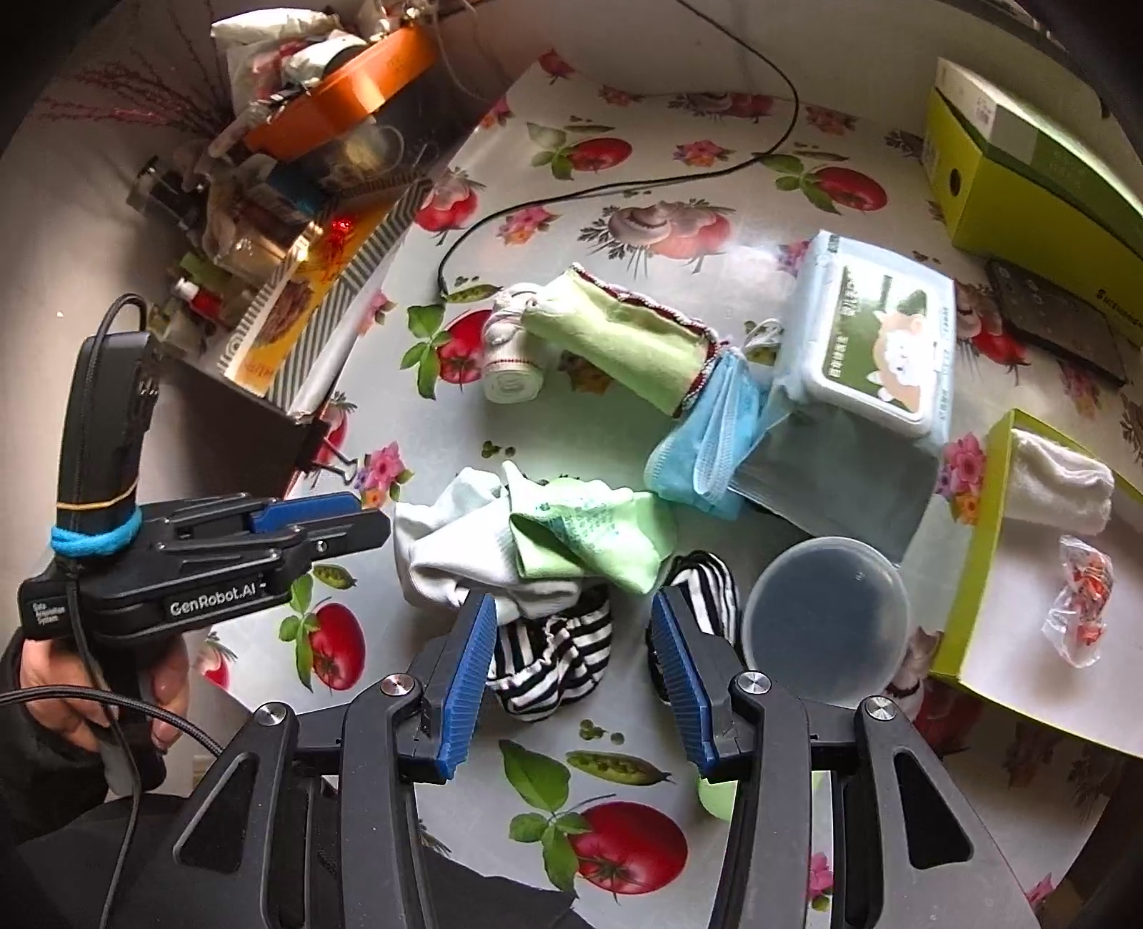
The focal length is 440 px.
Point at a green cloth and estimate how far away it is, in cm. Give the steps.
Location: (573, 527)
Endpoints: (574, 577), (594, 481)
Size in the image = √((594 - 574)² + (577 - 481)²) = 98 px
Actual size ≈ 4.4 cm
Depth = focal length · actual size / size in the image = 440 · 4.4 / 98 = 19.8 cm
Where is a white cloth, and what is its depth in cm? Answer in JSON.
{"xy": [454, 547], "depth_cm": 18.6}
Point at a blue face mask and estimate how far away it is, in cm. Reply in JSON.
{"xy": [692, 466], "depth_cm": 21.3}
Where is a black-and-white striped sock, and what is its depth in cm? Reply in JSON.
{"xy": [549, 662], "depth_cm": 19.7}
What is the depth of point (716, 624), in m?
0.184
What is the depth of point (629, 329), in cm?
23.3
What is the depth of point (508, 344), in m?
0.256
